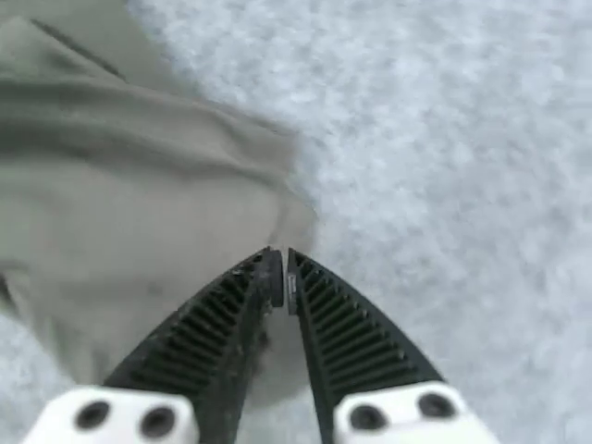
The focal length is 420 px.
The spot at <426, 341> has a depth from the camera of 0.200 m.
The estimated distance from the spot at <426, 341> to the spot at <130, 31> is 0.178 m.
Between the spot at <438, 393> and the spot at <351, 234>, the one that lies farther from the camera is the spot at <351, 234>.
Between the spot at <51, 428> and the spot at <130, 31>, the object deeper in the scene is the spot at <130, 31>.
